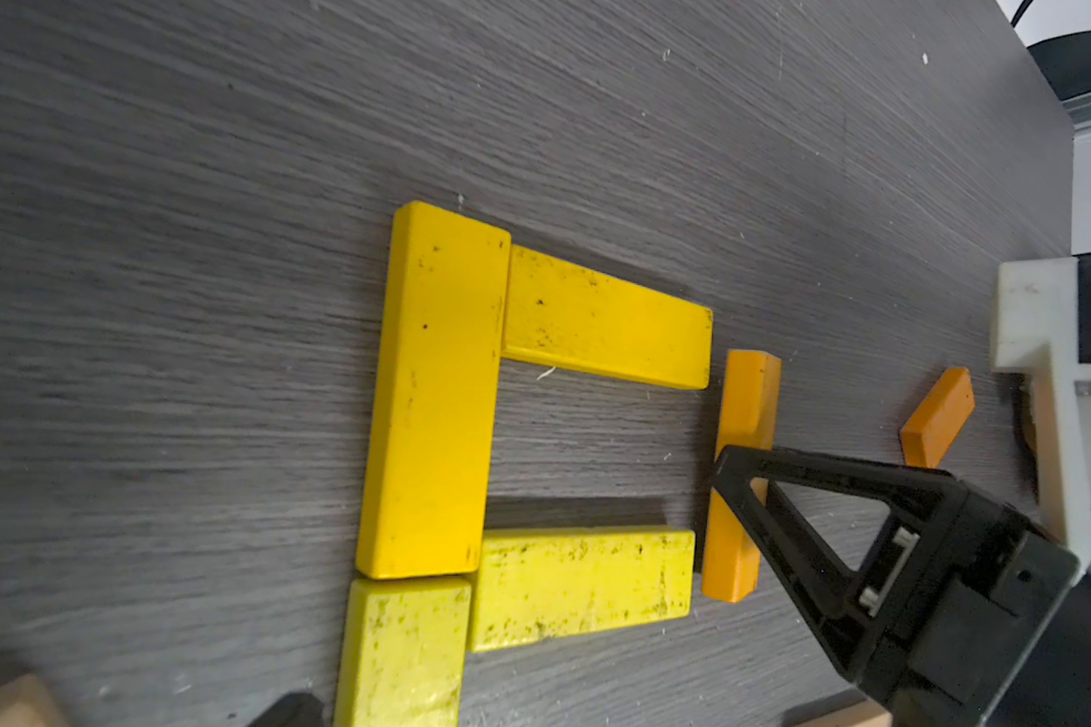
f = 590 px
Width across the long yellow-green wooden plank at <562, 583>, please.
Roughly 3.1 centimeters
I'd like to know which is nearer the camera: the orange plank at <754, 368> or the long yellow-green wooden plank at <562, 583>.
The long yellow-green wooden plank
